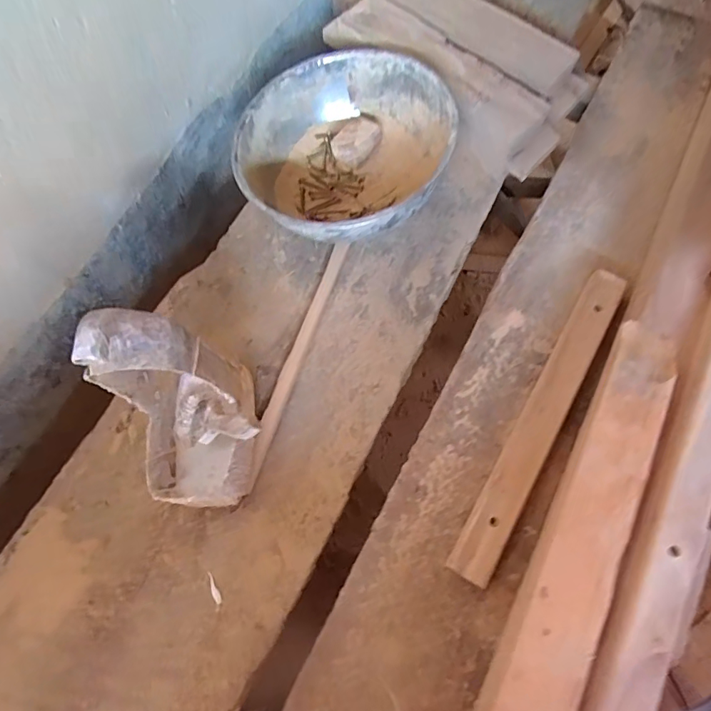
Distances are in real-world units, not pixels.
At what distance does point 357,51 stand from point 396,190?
17.4 cm

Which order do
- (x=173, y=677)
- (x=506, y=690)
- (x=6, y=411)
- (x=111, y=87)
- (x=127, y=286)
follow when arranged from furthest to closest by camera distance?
(x=127, y=286) > (x=6, y=411) > (x=111, y=87) > (x=173, y=677) > (x=506, y=690)

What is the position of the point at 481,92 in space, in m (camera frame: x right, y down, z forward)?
(0.160, -0.334, 0.603)

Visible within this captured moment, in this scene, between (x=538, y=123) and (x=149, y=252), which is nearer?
(x=538, y=123)

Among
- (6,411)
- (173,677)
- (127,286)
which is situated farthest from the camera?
(127,286)

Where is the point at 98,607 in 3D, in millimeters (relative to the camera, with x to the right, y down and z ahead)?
(-273, 268, 504)

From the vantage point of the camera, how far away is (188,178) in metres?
0.70

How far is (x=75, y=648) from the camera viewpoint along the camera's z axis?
492 mm

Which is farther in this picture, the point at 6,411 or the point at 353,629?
the point at 6,411

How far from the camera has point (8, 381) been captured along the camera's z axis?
58.2cm

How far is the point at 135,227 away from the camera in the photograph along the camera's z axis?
2.117ft

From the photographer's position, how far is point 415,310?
604 mm

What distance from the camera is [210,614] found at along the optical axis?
0.50 metres

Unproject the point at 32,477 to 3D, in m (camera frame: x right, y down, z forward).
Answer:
(-0.492, 0.186, 0.723)

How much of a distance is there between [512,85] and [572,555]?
553 mm

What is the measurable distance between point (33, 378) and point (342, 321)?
40.7cm

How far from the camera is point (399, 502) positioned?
0.54 metres

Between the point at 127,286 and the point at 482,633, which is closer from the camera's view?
the point at 482,633

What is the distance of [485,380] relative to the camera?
0.58m

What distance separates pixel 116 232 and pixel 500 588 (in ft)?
2.07

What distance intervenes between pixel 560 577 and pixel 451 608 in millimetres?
134

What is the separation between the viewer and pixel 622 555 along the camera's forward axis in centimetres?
41.7

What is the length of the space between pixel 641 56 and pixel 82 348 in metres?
0.84
